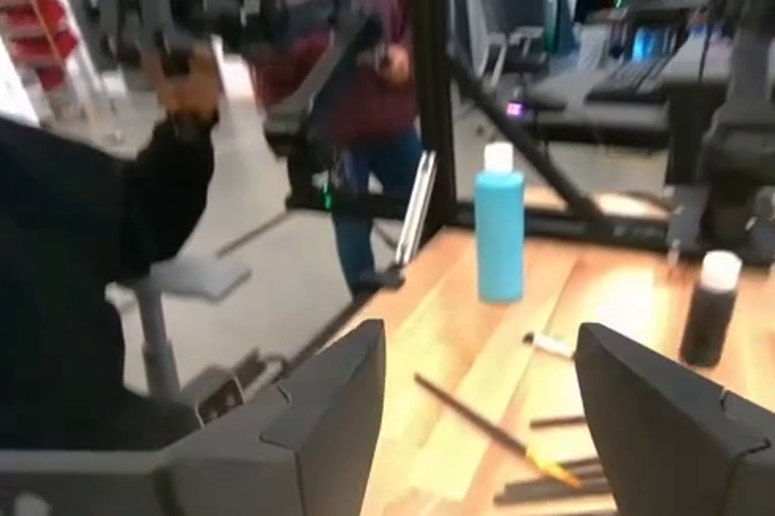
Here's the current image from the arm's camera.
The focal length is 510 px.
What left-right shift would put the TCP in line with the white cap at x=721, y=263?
Right: 21.1 centimeters
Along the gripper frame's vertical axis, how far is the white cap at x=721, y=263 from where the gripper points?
Down: 6.8 centimeters
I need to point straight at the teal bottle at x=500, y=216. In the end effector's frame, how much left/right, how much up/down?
Right: 4.5 centimeters and down: 5.4 centimeters
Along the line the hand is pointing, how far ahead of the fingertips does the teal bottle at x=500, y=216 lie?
39.4 centimeters
